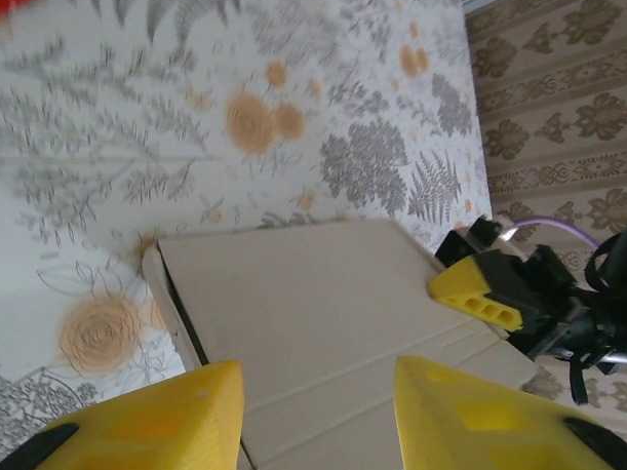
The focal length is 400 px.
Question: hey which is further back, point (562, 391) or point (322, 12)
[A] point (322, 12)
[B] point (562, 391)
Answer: [B] point (562, 391)

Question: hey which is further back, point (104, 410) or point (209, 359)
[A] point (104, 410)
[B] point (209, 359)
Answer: [B] point (209, 359)

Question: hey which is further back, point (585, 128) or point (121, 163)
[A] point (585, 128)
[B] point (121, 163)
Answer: [A] point (585, 128)

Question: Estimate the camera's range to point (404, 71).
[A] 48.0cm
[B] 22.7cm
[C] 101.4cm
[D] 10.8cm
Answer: [A] 48.0cm

